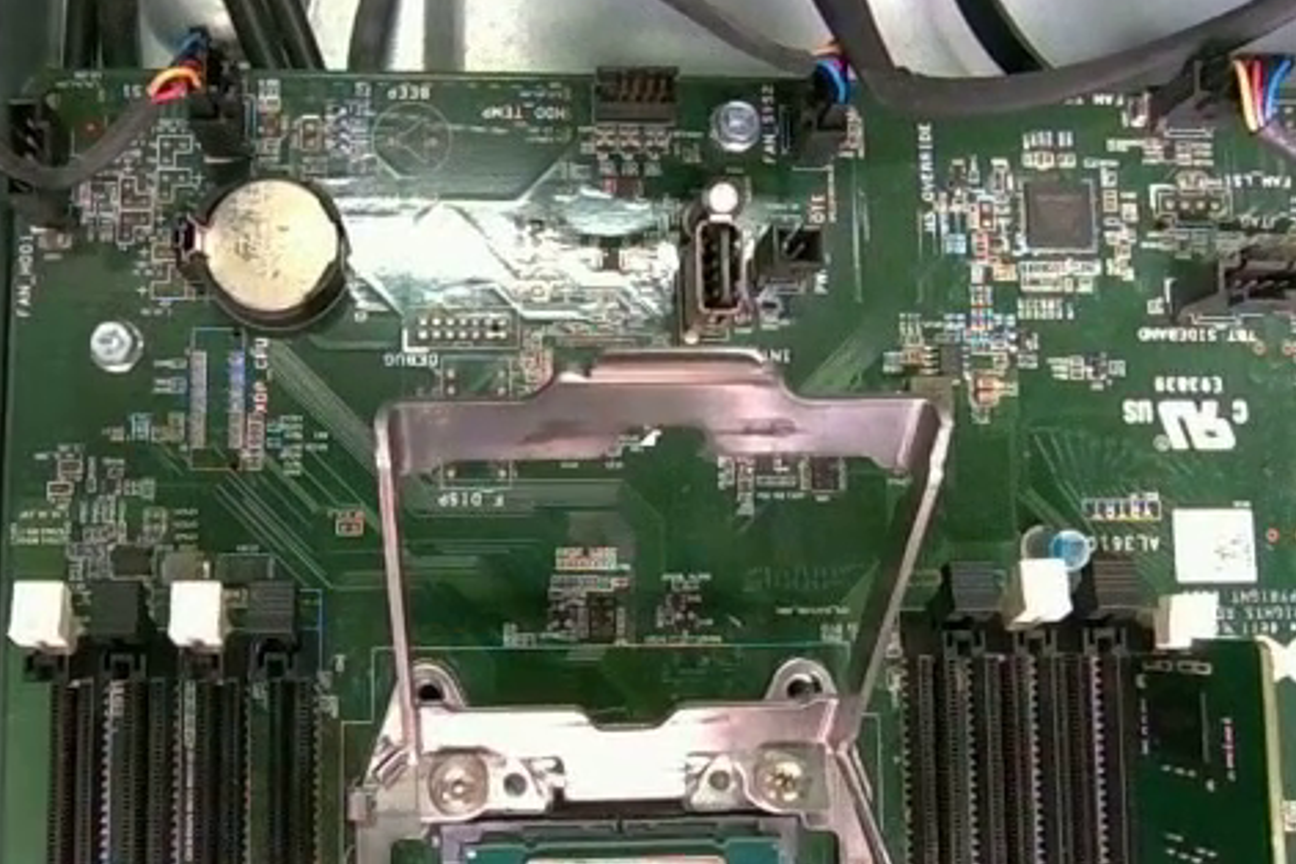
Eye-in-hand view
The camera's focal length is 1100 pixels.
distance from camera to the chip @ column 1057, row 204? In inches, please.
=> 7
